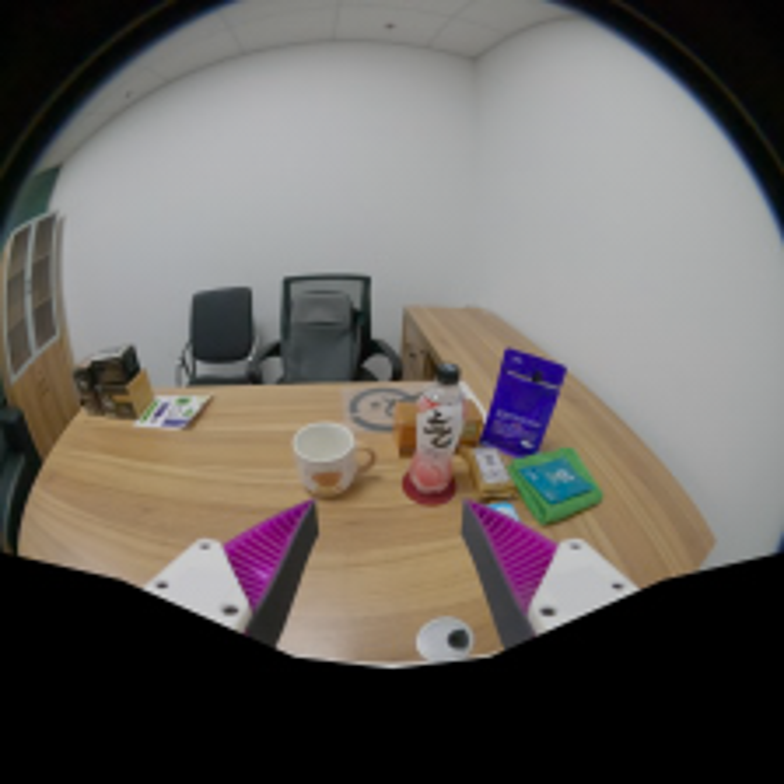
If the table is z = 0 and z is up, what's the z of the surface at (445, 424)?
Approx. 146 mm.
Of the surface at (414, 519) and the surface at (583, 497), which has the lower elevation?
The surface at (414, 519).
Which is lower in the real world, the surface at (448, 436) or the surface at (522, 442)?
The surface at (522, 442).
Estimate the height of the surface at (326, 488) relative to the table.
Approx. 35 mm.
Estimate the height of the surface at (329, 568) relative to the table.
Approx. 0 mm.
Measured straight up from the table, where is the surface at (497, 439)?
Approx. 19 mm.
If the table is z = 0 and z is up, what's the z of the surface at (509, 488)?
Approx. 24 mm.
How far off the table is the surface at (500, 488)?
Approx. 27 mm.
